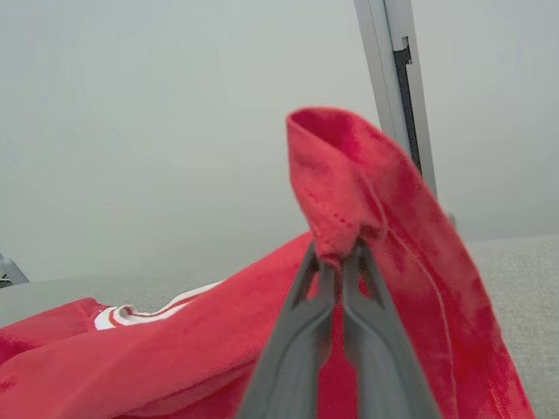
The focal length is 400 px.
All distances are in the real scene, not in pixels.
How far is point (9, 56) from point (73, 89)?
12.9cm

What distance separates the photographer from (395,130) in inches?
21.89

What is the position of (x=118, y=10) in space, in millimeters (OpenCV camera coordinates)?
(-232, -291, 626)

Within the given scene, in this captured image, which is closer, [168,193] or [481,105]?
[481,105]

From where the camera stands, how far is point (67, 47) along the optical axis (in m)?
0.69

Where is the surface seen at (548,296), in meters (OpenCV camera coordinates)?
(0.173, 0.056, 0.229)

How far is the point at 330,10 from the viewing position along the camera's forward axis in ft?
1.68

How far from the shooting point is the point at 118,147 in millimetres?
760

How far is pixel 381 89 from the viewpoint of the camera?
0.54 metres

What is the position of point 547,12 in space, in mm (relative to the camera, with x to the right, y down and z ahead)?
(310, -233, 420)

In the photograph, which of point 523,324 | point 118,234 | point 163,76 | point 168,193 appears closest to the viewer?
point 523,324

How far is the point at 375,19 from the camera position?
0.50m

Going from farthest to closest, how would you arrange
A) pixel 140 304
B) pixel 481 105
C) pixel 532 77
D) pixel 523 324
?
1. pixel 481 105
2. pixel 532 77
3. pixel 140 304
4. pixel 523 324

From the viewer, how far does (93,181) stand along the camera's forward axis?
0.83m

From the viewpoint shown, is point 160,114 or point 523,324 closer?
point 523,324

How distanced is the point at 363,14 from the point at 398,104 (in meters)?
0.12

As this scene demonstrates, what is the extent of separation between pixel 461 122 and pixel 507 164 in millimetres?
92

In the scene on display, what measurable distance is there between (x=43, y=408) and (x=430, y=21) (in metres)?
0.53

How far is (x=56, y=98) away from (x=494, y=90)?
2.359 feet

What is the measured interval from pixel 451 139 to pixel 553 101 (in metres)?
0.14

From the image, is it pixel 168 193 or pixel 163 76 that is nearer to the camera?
pixel 163 76

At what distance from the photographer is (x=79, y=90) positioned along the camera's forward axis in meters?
0.73

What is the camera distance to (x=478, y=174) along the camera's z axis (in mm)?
544
